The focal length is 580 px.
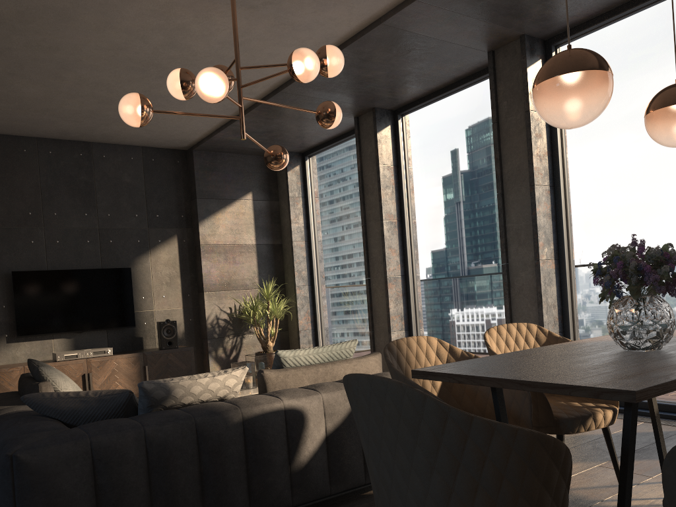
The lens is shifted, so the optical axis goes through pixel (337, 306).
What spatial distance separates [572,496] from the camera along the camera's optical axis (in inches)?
110

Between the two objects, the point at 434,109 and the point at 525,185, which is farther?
the point at 434,109

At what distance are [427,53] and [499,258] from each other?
1897 millimetres

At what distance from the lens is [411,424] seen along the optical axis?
4.43 ft

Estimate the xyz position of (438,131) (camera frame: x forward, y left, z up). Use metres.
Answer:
(5.89, -1.01, 1.77)

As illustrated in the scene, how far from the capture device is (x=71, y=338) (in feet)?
22.0

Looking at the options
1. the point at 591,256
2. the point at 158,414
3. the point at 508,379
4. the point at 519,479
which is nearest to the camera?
the point at 519,479

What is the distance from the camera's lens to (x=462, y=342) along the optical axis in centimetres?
582

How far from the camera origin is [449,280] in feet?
19.4

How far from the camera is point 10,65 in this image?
4.64 m

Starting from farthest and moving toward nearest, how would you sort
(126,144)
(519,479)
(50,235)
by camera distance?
(126,144) > (50,235) > (519,479)

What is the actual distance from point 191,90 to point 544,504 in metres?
3.19

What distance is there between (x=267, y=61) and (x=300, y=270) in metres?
3.34

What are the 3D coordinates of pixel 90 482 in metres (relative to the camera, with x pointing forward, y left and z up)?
(2.18, 0.92, -0.66)

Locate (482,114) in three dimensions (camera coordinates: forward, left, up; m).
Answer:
(5.41, -1.35, 1.79)

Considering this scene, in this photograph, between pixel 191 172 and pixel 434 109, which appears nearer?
pixel 434 109

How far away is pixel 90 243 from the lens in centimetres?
684

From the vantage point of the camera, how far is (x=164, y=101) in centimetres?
573

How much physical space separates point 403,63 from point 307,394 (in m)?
3.48

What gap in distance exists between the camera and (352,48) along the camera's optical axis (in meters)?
4.68

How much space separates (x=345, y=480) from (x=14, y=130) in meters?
5.62

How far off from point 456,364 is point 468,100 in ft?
13.8

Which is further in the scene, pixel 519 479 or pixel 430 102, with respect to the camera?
pixel 430 102
